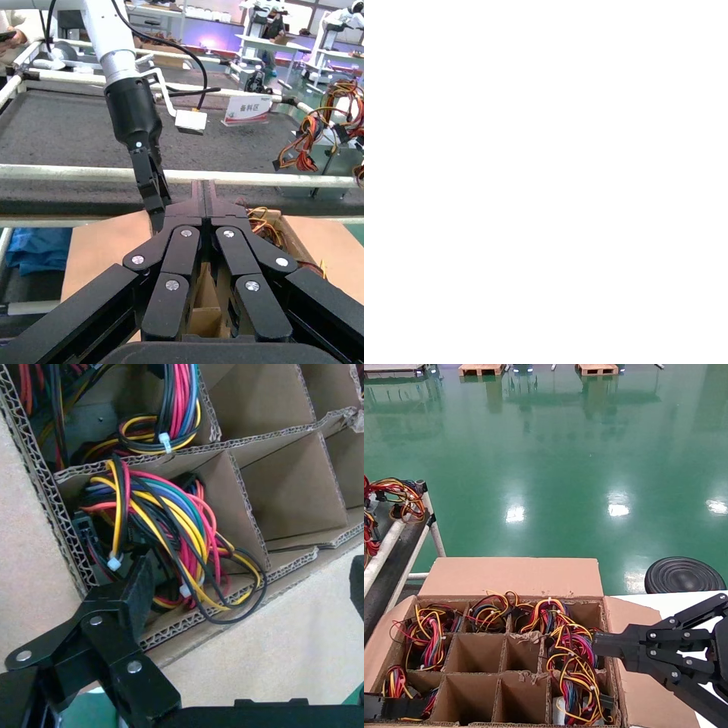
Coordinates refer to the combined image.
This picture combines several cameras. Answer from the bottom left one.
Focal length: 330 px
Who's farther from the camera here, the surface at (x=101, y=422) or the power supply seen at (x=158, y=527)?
surface at (x=101, y=422)
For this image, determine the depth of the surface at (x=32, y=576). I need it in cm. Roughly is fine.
15
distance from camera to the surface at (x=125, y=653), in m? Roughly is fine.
0.10
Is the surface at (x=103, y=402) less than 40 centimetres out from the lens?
yep
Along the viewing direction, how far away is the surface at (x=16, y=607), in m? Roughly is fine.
0.15
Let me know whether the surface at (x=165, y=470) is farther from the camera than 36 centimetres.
nope
